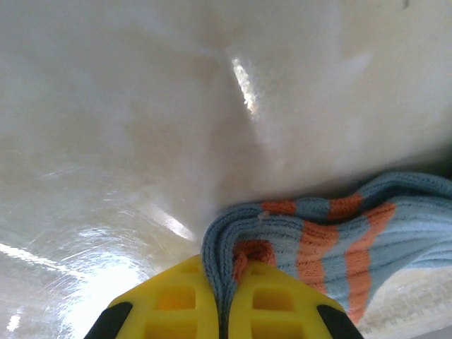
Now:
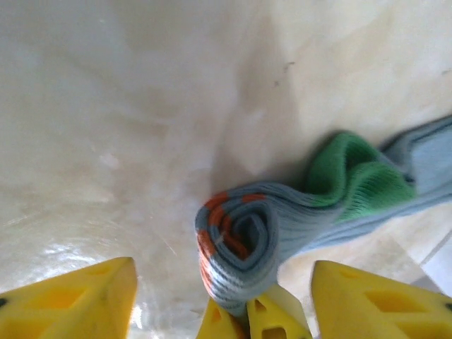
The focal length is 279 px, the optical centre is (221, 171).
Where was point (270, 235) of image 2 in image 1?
moved
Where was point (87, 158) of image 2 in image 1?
[91, 105]
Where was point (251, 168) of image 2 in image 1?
[330, 151]
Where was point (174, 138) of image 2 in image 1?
[225, 87]
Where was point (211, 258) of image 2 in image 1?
moved
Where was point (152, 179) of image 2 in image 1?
[187, 150]
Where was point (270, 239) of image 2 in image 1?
moved
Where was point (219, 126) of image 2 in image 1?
[298, 73]
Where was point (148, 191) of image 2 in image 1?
[180, 169]
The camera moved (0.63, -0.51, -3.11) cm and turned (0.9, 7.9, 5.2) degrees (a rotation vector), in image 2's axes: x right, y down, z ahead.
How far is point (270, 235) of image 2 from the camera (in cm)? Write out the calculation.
Match in image 1: it moved, so can't triangulate
Depth by eye ~ 10.2 cm
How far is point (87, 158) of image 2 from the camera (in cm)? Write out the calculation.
Match in image 1: (91, 105)
Lens distortion: small
With the camera's turn undone = (91, 105) rotated by (-0.9, -7.9, -5.2) degrees = (35, 119)
Disparity in x = 35 - 87 = -52 px
Pixels from centre = 35 - 221 = -186 px
Depth = (focal length * move right - pixels from centre * move ahead) / disparity = (279 * 0.63 - (-186) * (-3.11)) / (-52) = (175.77 - 578.46) / (-52) = -402.69 / (-52) = 7.7 cm
